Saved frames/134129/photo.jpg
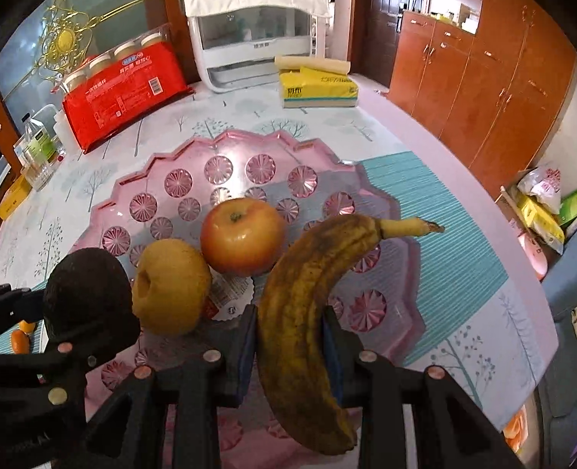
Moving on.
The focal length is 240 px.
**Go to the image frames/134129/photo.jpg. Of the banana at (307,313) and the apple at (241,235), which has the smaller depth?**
The banana.

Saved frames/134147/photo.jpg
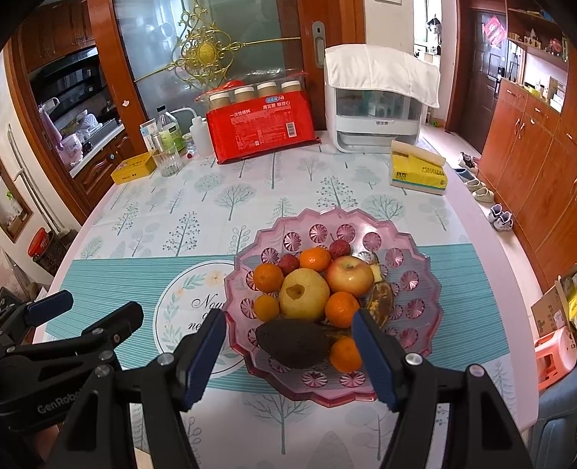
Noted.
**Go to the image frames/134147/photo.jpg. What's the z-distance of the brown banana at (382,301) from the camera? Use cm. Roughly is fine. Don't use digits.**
Twenty-seven centimetres.

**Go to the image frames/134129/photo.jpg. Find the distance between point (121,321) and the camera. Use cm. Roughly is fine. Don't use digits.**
Nine centimetres.

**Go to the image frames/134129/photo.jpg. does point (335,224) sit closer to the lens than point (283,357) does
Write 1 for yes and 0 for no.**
0

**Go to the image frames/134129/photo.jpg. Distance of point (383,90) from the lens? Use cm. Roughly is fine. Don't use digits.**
Two hundred twenty-one centimetres.

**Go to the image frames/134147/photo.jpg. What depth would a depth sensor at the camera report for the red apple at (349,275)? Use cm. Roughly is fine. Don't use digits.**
Twenty-nine centimetres.

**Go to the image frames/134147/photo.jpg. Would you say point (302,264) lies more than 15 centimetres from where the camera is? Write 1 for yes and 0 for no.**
1

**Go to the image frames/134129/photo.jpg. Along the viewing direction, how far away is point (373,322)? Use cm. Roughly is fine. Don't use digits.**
Thirteen centimetres.

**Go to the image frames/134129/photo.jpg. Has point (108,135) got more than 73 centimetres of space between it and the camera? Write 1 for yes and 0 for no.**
0

